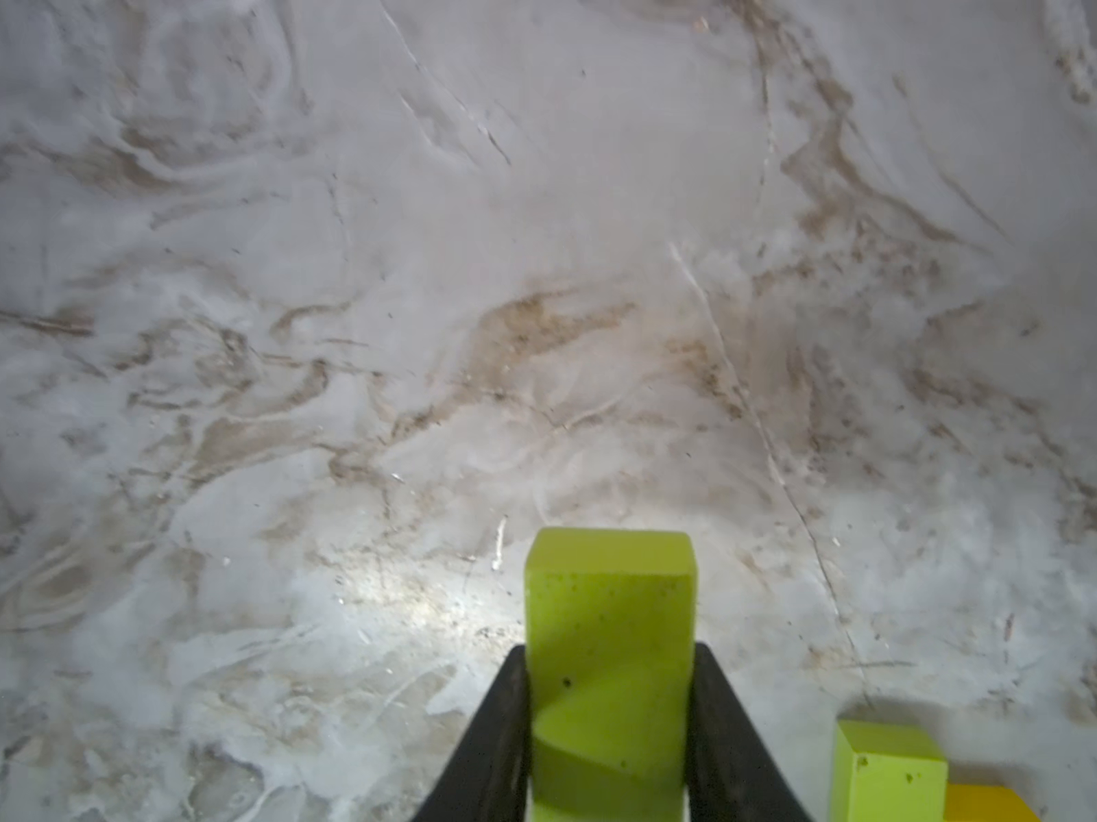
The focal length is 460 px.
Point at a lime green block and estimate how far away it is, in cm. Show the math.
Pixel: (609, 583)
Edge pixels: (529, 675), (691, 675)
Apparent span = 691 - 529 = 162 px
True span ≈ 2.8 cm
Depth = focal length * true span / apparent span = 460 * 2.8 / 162 = 8.0 cm
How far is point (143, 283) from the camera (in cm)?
17.8
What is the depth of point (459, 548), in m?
0.172
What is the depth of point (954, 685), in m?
0.159
